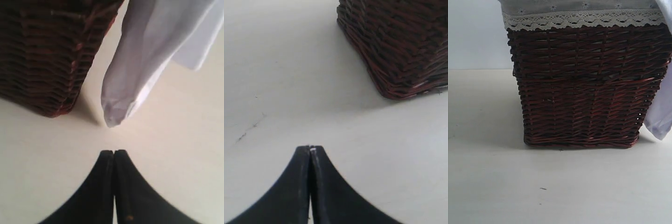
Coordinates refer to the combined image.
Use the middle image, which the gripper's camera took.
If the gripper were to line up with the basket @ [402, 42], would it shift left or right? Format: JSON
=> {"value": "right"}
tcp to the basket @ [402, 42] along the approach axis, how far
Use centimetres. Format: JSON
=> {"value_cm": 21}
